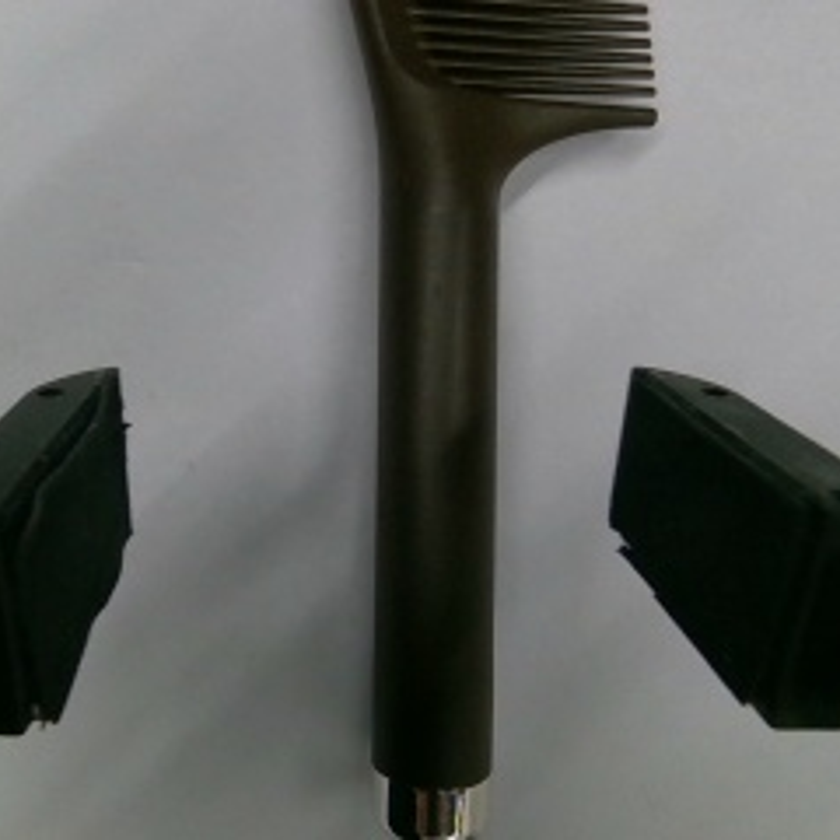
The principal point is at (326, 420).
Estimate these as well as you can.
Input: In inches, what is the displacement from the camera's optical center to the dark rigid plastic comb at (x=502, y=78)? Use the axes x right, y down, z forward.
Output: 1.1, -2.2, 4.8
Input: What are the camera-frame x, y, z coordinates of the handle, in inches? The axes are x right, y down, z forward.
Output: 0.7, -0.5, 4.6
